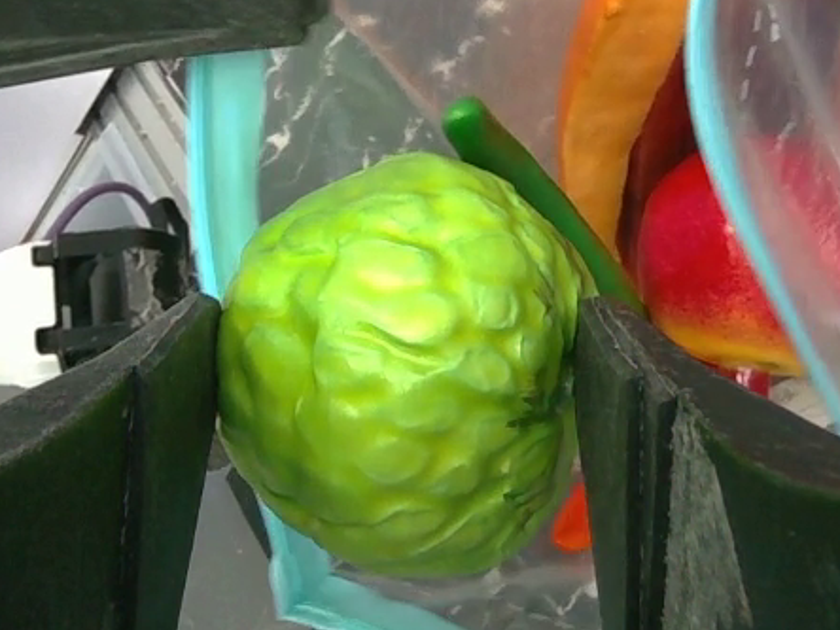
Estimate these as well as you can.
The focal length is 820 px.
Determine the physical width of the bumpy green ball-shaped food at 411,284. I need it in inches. 2.2 inches
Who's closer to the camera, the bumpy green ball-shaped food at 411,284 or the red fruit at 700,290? the bumpy green ball-shaped food
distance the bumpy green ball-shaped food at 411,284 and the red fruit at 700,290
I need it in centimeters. 12.3 centimeters
